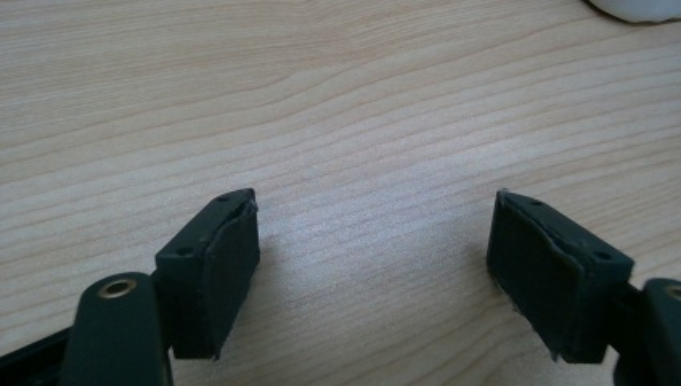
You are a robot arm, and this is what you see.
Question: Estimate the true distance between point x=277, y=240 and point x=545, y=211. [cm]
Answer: ~7.6cm.

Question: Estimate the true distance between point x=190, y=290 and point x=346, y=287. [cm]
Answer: ~5.5cm.

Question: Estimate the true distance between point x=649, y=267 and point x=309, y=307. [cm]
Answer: ~10.7cm.

